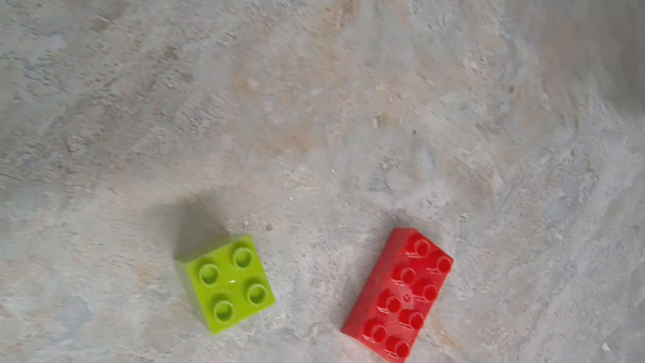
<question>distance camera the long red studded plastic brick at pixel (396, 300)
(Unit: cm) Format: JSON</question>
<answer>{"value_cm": 25.8}</answer>
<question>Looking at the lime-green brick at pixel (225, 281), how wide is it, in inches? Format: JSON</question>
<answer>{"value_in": 1.2}</answer>
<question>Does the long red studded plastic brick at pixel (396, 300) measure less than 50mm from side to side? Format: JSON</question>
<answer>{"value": true}</answer>
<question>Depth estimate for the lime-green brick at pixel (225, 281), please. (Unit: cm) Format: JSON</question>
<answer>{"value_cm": 21.4}</answer>
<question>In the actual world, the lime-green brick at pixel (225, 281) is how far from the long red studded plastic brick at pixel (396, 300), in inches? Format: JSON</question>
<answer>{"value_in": 3.7}</answer>
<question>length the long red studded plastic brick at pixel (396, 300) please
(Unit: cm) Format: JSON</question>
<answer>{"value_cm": 6.1}</answer>
